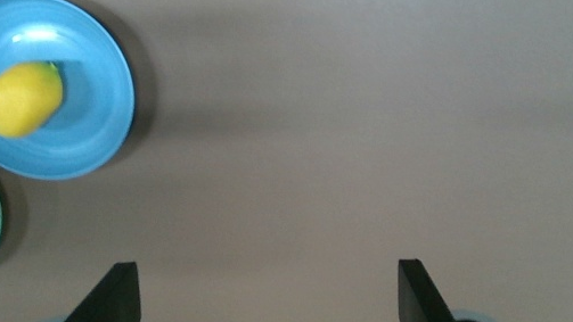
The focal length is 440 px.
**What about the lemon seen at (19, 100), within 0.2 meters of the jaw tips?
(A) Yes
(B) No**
B

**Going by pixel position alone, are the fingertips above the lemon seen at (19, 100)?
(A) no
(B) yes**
A

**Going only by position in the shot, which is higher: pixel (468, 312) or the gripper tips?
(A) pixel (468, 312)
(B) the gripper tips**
B

